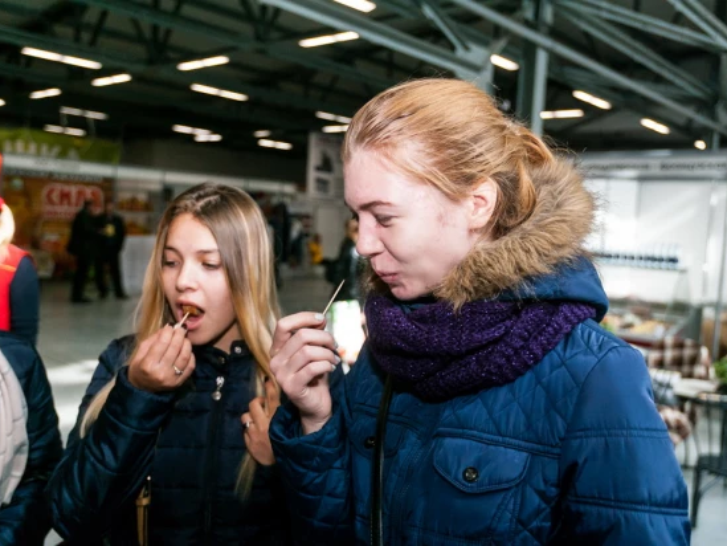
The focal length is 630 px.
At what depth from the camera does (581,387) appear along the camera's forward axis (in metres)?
0.93

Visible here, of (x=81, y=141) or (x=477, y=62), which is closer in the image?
(x=477, y=62)

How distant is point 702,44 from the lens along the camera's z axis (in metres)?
6.98

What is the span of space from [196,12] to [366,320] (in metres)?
11.2

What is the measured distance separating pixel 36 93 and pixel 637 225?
14.4 metres

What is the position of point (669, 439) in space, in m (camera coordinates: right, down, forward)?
(0.44, 0.24, 0.91)

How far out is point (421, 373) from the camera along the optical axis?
105 cm

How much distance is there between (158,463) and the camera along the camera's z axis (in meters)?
1.60

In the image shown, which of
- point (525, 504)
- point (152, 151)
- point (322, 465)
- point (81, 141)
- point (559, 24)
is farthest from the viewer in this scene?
point (152, 151)

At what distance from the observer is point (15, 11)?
9.50 meters

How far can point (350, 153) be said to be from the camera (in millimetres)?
1066

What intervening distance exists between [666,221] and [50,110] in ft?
51.8

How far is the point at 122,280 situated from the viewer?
13753 millimetres

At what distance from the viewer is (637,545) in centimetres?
85

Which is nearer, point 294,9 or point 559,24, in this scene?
point 294,9

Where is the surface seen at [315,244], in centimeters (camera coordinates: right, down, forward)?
(-128, -76, 1696)

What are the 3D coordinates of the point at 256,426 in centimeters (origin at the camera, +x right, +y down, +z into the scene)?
(-26, 37, 152)

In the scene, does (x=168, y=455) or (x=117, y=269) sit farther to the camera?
(x=117, y=269)

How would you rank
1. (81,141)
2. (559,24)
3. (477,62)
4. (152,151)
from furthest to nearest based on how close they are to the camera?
(152,151) > (81,141) > (559,24) > (477,62)

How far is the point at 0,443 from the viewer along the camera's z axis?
152 centimetres

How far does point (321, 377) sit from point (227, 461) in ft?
1.77

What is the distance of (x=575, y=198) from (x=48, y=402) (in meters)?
1.48

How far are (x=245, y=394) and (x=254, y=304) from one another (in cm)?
25
